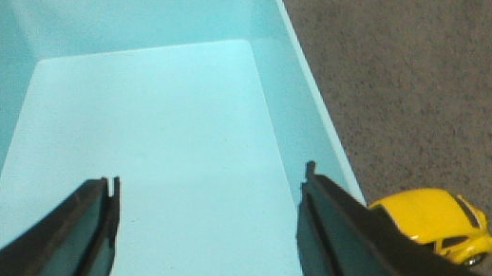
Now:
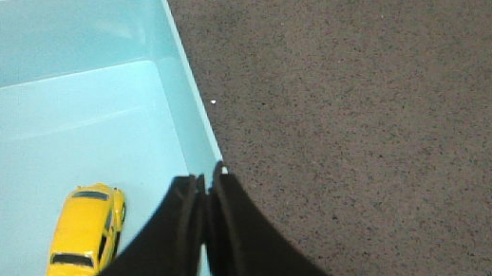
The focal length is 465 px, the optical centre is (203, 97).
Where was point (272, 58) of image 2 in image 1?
[374, 45]
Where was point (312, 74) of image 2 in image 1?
[419, 60]
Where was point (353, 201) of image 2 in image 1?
[467, 179]
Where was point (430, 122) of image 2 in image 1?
out of view
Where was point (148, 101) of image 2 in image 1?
[239, 72]
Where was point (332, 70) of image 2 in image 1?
[444, 58]
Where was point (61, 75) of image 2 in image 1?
[158, 47]
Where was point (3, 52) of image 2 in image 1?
[109, 14]
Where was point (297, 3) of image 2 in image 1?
[405, 1]
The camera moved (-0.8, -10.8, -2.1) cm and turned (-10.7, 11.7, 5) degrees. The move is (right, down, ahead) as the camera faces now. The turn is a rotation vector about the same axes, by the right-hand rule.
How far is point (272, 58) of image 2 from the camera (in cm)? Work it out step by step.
Same point in image 1: (374, 45)
Lens distortion: small
With the camera's turn undone = (374, 45) rotated by (10.7, -11.7, -5) degrees = (268, -52)
Disparity in y = -52 - 58 = -110 px
Pixels from centre = -52 - 97 = -149 px
Depth = (focal length * move down - pixels from centre * move ahead) / disparity = (465 * (-10.8) - (-149) * (-2.1)) / (-110) = (-5022 - 312.9) / (-110) = -5334.9 / (-110) = 48.5 cm
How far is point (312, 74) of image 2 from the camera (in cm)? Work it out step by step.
Same point in image 1: (419, 60)
Lens distortion: small
With the camera's turn undone = (419, 60) rotated by (10.7, -11.7, -5) degrees = (310, -38)
Disparity in y = -38 - 74 = -112 px
Pixels from centre = -38 - 97 = -135 px
Depth = (focal length * move down - pixels from centre * move ahead) / disparity = (465 * (-10.8) - (-135) * (-2.1)) / (-112) = (-5022 - 283.5) / (-112) = -5305.5 / (-112) = 47.4 cm
